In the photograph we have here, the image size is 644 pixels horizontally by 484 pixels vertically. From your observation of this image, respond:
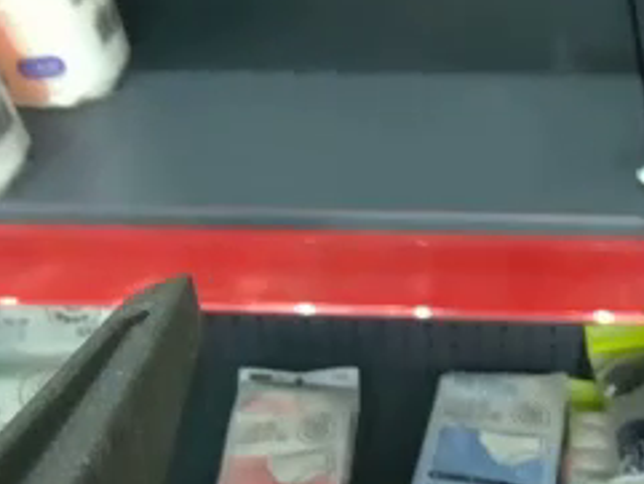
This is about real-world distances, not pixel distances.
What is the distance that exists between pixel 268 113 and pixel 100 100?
0.10 metres

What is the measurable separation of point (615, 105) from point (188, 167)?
0.745 ft

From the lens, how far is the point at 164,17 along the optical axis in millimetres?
607

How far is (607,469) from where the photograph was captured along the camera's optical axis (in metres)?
0.70

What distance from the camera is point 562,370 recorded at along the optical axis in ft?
2.73

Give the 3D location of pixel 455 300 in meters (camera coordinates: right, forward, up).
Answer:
(0.062, 0.407, -0.028)

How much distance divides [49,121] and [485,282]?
0.861 feet

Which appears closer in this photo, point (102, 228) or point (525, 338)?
point (102, 228)

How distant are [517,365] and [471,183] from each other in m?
0.46

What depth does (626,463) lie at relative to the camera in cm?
67.9

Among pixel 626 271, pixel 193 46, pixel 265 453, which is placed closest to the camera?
pixel 626 271

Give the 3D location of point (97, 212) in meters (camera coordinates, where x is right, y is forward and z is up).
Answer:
(-0.105, 0.444, 0.012)

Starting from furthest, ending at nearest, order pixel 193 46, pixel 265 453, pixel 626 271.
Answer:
pixel 265 453
pixel 193 46
pixel 626 271

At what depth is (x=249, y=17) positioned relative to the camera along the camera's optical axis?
0.59 meters

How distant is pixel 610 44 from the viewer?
527 mm

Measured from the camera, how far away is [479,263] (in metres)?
0.40

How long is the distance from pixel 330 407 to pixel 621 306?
45.4cm

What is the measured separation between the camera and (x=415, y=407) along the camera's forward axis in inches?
33.01

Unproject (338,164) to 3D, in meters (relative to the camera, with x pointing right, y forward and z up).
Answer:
(0.009, 0.450, 0.037)

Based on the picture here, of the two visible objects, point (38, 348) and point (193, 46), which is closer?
point (193, 46)

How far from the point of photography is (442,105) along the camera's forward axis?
48.6 cm

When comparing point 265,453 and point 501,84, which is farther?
point 265,453

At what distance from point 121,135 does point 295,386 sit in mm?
404
